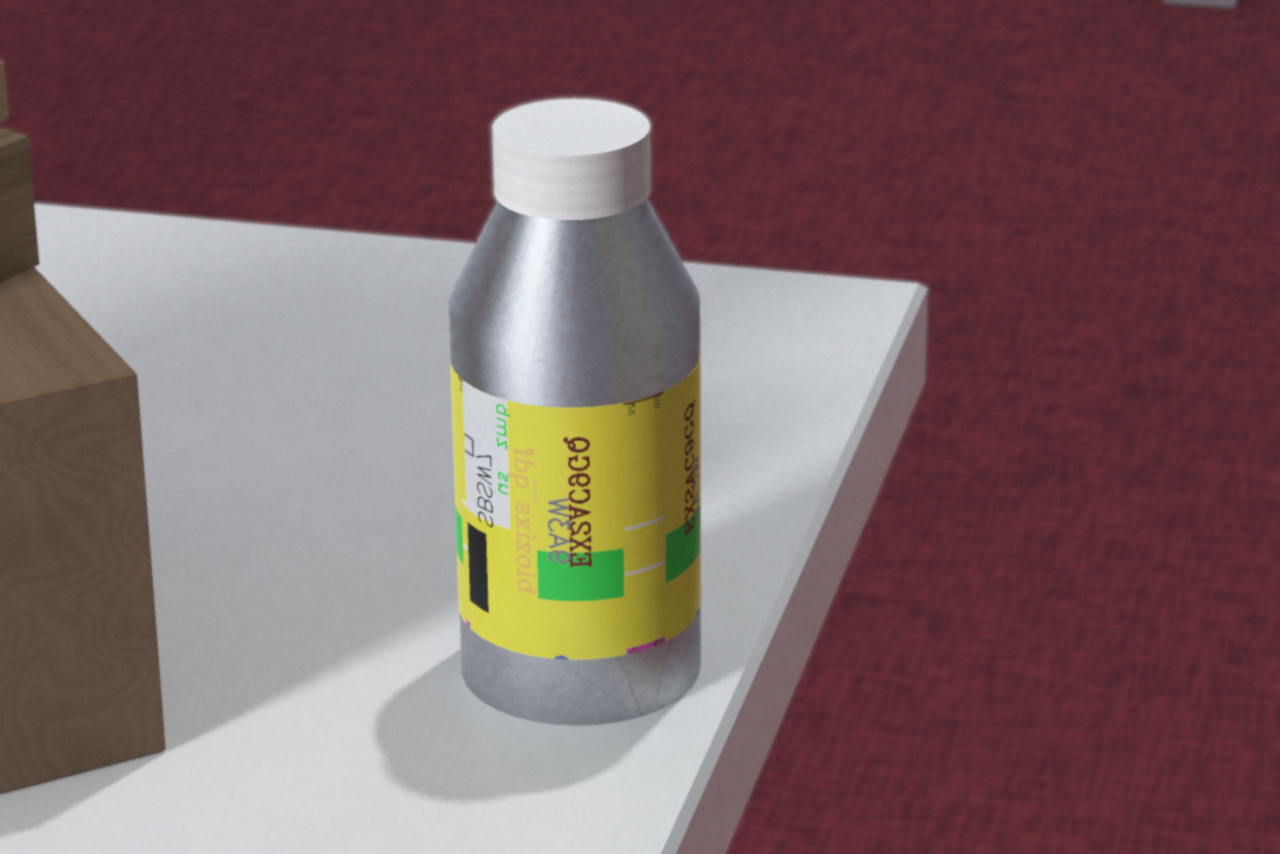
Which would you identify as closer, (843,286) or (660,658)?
(660,658)

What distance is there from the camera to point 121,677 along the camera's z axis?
697 mm

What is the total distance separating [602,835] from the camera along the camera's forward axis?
680 mm

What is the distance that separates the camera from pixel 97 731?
0.699 m

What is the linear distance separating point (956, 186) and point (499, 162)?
2355 mm

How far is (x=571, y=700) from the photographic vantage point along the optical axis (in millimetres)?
714

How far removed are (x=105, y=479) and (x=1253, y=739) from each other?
63.31 inches

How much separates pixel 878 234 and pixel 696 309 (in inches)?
88.11

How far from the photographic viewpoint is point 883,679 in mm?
2275

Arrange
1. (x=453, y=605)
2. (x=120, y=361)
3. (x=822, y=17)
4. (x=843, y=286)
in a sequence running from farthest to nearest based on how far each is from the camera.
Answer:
(x=822, y=17) → (x=843, y=286) → (x=453, y=605) → (x=120, y=361)

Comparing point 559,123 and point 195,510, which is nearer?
point 559,123

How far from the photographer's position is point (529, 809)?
0.689m

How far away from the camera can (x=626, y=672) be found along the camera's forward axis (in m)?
0.714

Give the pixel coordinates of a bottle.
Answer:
[576,428]

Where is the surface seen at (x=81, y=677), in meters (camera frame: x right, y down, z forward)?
(-0.107, 0.048, 0.693)

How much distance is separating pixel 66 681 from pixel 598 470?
0.109m

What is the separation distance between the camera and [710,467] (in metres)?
0.820

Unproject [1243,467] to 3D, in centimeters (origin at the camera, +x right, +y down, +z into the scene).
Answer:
(42.3, 2.8, 253.9)
